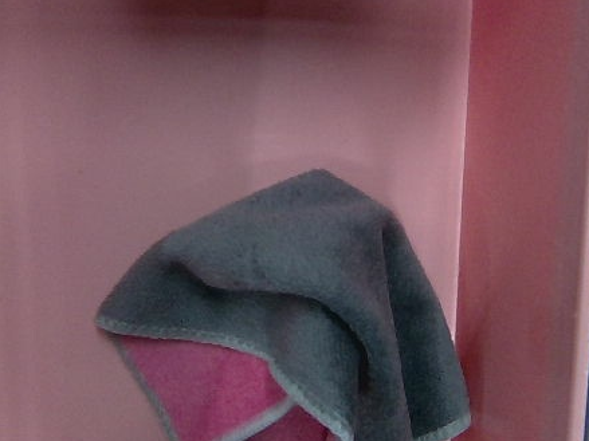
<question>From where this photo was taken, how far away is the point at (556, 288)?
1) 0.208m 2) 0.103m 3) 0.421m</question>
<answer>1</answer>
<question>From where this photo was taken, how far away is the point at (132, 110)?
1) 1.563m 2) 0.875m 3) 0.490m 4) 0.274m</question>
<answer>4</answer>
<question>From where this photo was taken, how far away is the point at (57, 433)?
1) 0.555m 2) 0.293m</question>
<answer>2</answer>
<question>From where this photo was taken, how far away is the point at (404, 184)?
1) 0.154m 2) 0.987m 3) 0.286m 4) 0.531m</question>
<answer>3</answer>
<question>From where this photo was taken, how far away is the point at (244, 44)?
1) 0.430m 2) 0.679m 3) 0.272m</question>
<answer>3</answer>
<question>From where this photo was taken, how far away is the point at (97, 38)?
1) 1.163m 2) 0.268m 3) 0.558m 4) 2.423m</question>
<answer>2</answer>
